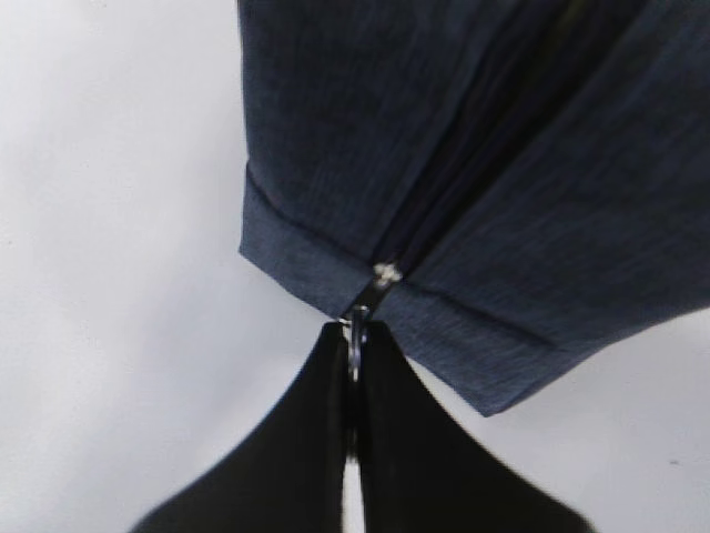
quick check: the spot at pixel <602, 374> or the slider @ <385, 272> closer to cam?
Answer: the slider @ <385, 272>
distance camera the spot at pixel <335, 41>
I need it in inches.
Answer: 3 inches
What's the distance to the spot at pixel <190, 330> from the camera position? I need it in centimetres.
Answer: 23 centimetres
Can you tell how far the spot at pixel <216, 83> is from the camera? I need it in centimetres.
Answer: 28 centimetres
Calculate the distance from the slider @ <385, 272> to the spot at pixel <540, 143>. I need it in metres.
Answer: 0.07 metres
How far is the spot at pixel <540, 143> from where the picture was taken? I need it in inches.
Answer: 3 inches
